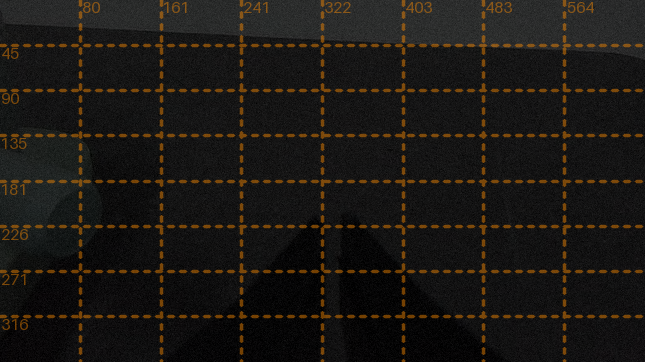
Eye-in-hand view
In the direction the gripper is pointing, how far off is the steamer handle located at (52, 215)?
57 millimetres.

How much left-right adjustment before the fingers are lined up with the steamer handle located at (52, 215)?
95 millimetres to the left.

